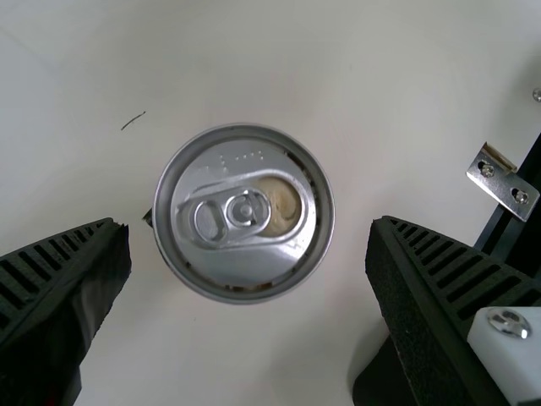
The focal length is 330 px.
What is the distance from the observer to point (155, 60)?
0.258 m

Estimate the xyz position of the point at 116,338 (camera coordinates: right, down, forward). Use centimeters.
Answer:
(-10.6, 9.6, 22.4)

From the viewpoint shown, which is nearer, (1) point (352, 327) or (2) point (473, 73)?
(1) point (352, 327)

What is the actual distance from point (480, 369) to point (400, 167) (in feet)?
0.774

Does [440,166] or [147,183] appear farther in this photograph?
[440,166]

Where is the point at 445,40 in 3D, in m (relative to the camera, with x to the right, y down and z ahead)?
(0.163, -0.147, 0.305)

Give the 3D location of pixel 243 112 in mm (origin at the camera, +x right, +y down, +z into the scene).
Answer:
(-21, -68, 263)

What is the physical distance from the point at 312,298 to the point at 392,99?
182mm

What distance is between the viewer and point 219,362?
0.232 meters

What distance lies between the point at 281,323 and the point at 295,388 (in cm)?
4.7

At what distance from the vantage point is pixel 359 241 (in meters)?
0.262

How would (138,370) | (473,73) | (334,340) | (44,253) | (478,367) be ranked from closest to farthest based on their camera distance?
(478,367) < (44,253) < (138,370) < (334,340) < (473,73)

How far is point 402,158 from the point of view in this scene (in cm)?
28.0

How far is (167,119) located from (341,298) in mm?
191

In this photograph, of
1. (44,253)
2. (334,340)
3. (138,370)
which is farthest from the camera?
(334,340)

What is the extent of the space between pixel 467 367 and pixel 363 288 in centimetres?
20.3

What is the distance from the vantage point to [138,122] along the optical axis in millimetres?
249

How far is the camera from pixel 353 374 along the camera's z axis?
0.245 meters

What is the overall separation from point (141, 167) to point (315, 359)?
0.628ft

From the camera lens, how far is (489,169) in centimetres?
29.3

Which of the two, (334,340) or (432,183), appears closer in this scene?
(334,340)

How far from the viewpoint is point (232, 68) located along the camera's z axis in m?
0.267

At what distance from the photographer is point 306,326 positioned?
0.245m
